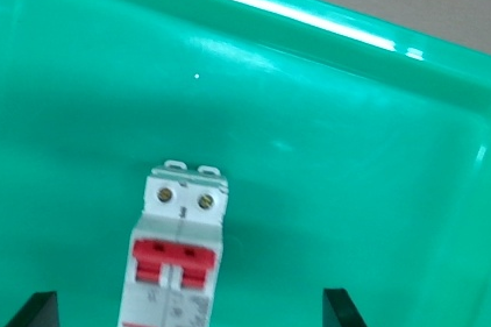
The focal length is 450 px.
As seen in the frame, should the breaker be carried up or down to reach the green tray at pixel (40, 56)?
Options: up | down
up
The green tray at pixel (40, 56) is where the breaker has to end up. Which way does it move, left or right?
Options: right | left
left
